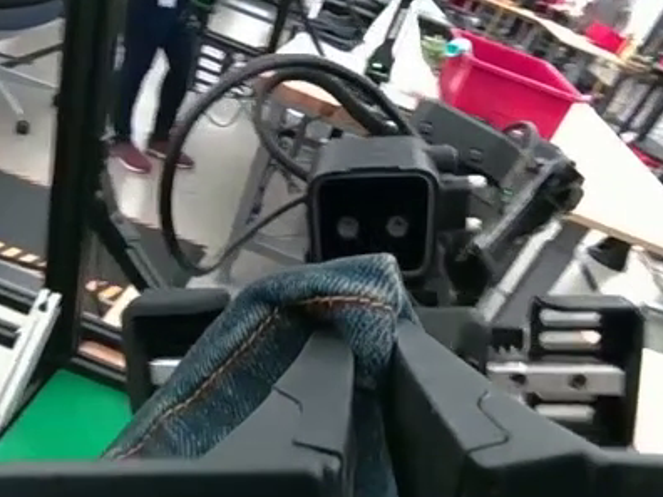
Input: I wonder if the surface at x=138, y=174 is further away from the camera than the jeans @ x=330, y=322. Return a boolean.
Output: True
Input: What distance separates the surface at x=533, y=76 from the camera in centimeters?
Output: The estimated depth of the surface at x=533, y=76 from the camera is 212.2 cm.
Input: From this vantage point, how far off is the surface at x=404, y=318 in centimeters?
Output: The range from the camera to the surface at x=404, y=318 is 10.5 cm.
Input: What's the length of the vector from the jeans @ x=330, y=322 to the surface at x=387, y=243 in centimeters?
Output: Taking depth into account, the jeans @ x=330, y=322 and the surface at x=387, y=243 are 12.5 cm apart.
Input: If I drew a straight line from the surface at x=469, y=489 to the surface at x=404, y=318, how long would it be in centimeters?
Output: The 3D distance between the surface at x=469, y=489 and the surface at x=404, y=318 comes to 4.7 cm.
